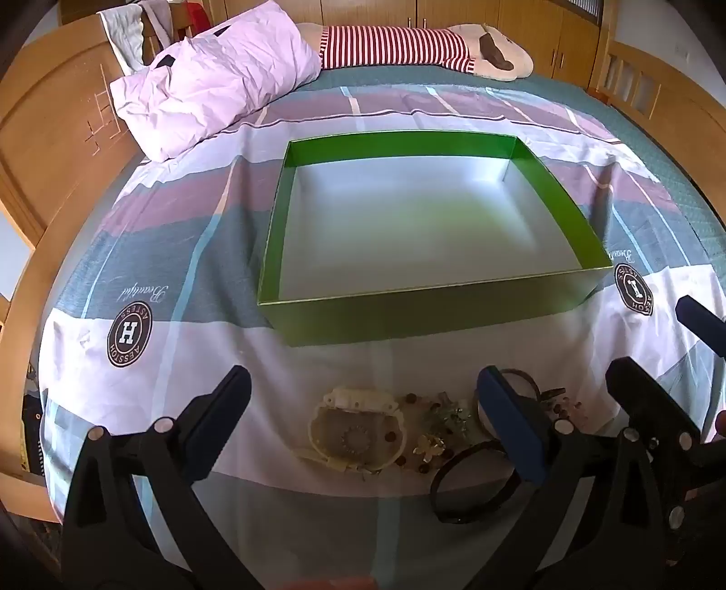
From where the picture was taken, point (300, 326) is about 189 millimeters away.
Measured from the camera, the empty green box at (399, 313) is 184 millimeters away.
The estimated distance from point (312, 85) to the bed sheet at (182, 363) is 752 millimeters.
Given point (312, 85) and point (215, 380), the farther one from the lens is point (312, 85).
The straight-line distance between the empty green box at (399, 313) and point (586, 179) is 453 millimeters.
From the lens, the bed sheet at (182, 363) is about 213 millimeters away.
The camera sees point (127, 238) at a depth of 316 millimeters.
